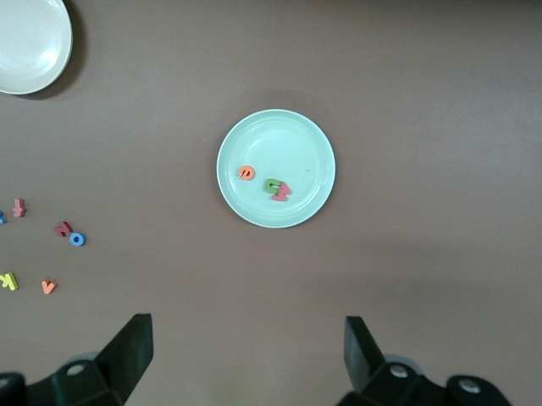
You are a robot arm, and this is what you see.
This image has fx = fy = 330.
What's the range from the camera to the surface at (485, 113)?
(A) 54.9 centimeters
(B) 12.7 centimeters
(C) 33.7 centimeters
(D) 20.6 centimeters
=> (A)
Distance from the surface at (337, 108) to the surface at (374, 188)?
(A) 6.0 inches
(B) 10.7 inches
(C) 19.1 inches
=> (A)
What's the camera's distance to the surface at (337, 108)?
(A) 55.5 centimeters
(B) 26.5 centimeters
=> (A)
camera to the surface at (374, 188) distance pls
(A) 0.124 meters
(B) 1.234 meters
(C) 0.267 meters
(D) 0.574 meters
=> (D)
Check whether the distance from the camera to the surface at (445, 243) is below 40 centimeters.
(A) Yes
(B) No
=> (B)
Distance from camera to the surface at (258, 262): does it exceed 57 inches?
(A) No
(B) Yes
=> (A)
